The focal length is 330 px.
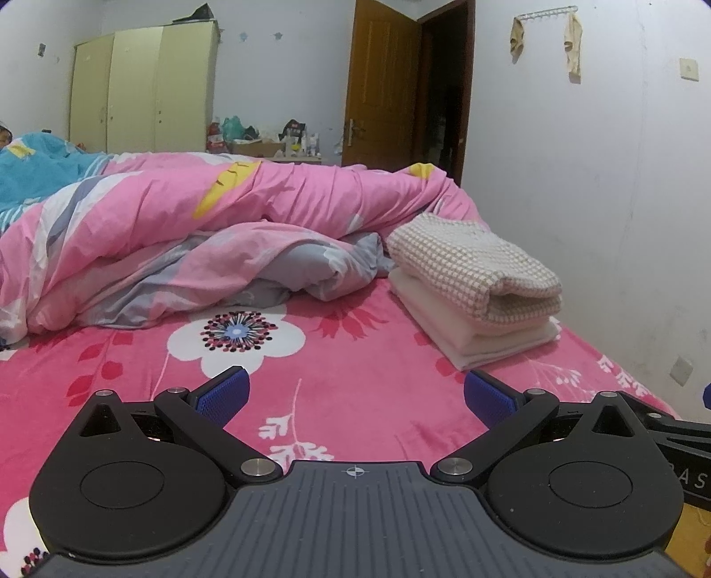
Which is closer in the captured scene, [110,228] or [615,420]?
[615,420]

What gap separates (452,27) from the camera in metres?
1.929

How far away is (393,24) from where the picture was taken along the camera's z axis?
2.011 m

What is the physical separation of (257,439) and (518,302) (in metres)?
0.431

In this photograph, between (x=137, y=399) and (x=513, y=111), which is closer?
(x=137, y=399)

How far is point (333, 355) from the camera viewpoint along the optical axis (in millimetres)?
528

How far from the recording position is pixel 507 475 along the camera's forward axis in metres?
0.056

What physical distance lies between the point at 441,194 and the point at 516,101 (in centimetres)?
121.0

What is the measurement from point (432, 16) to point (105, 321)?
298.7 centimetres

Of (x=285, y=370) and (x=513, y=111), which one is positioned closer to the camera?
(x=285, y=370)

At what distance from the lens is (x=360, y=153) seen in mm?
2321

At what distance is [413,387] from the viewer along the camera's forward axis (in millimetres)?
468

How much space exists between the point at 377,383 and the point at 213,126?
2298mm

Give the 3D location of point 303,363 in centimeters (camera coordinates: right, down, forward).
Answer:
(-8.1, 10.9, 49.8)

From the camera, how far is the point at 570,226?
128.1 centimetres

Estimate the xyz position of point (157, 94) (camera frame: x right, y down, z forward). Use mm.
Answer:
(-1298, -1295, 1597)

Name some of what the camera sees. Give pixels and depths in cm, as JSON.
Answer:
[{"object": "pink bedsheet", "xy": [338, 378], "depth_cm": 47.3}]

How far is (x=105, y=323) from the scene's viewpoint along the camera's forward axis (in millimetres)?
500
